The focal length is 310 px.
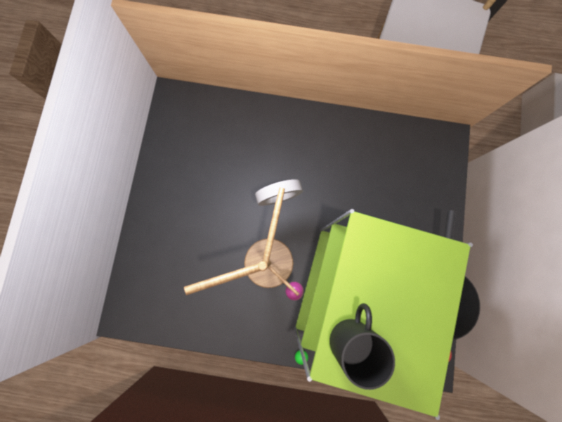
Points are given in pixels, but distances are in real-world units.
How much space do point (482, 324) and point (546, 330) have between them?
0.29 m

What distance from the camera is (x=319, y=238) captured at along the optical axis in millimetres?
1014

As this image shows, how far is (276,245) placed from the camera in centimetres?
100.3

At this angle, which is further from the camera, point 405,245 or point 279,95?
point 279,95

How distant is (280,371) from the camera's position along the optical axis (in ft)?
5.27

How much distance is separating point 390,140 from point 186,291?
2.828 feet

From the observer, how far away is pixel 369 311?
0.50 metres

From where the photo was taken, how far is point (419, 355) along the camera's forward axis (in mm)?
570

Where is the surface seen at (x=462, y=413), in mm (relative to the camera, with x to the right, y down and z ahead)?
(924, 1027, 1589)

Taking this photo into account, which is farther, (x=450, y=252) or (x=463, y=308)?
(x=463, y=308)

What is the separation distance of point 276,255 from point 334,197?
0.27 metres

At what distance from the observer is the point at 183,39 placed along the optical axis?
0.88 meters

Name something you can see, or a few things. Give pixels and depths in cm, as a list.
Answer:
- mug (362, 352): 56.6 cm
- ball (297, 288): 72.9 cm

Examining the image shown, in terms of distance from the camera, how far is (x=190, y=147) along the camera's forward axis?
3.486ft

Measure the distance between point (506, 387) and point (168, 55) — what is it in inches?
60.36

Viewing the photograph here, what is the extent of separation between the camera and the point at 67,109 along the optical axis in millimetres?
701

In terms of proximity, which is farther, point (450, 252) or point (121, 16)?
point (121, 16)

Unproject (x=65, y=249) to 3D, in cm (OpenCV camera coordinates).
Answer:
(-52.8, 9.4, 76.6)
